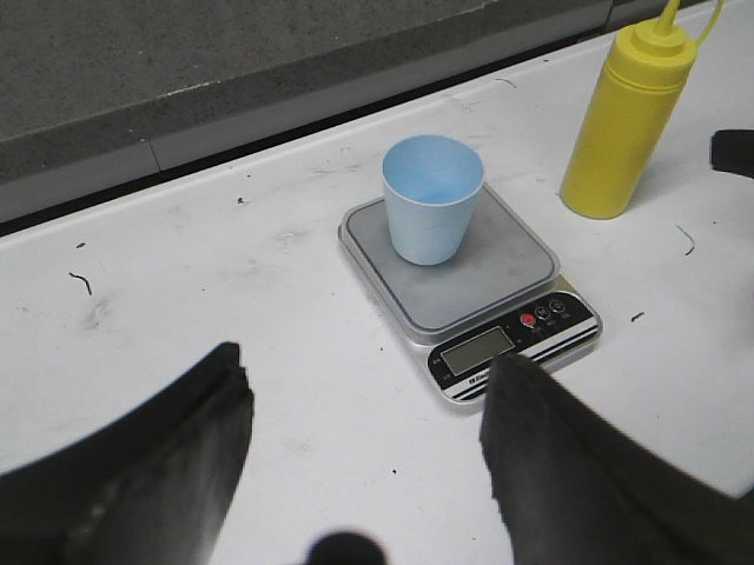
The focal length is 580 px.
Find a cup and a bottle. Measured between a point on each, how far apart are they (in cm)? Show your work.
Cup: pixel (432, 173), depth: about 45.4 cm
Bottle: pixel (648, 65), depth: about 42.5 cm
Gap across the image: about 17.1 cm
Depth gap = 45.4 - 42.5 = 2.9 cm
Distance = sqrt(gap across the image^2 + depth gap^2) = sqrt(17.1^2 + 2.9^2) = 17.3 cm
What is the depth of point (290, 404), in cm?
42.7
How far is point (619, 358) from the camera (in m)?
0.453
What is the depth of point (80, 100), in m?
0.505
